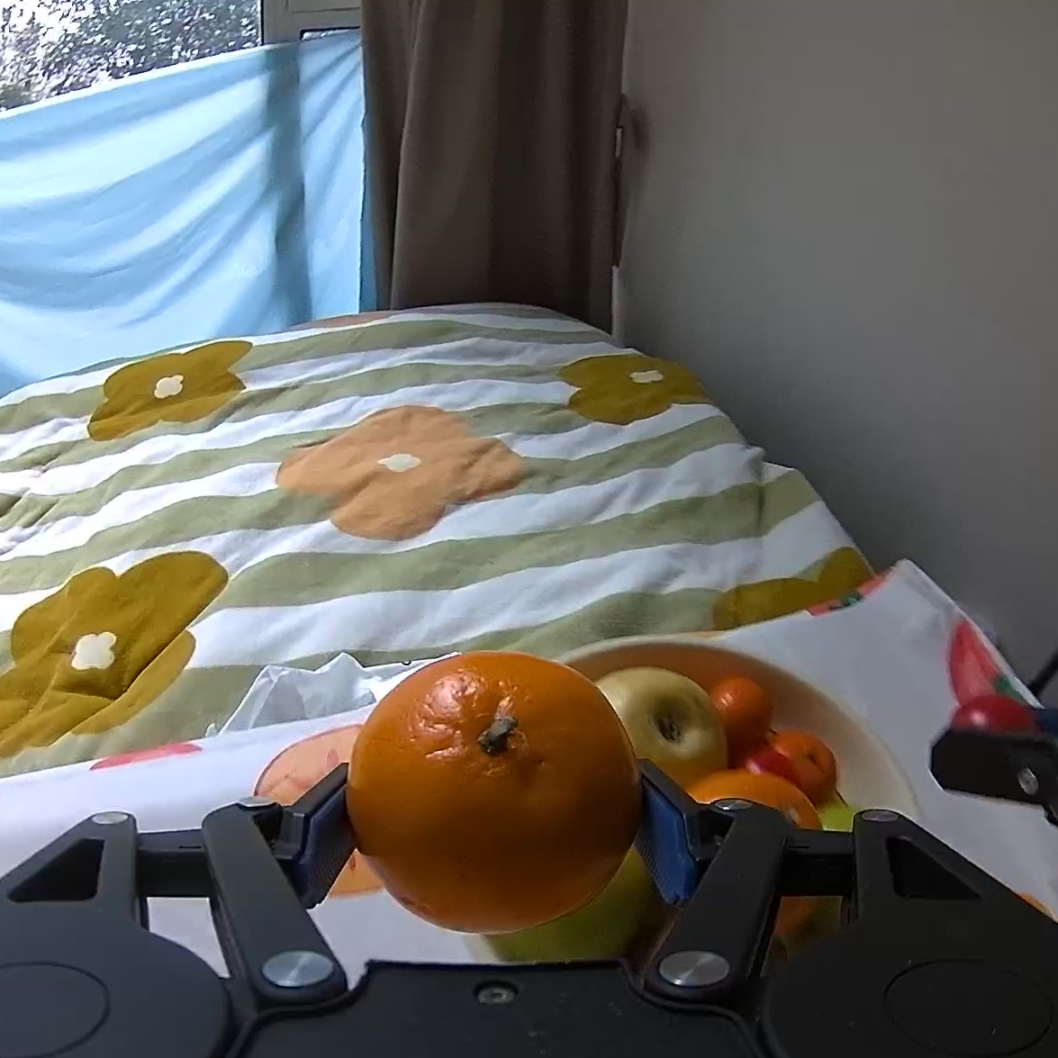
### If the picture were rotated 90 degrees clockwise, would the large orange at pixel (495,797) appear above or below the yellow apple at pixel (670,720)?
Above.

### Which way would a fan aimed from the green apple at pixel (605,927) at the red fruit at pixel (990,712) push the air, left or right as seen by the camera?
Right.

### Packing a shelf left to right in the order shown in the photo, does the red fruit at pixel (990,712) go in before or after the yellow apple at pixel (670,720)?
After.

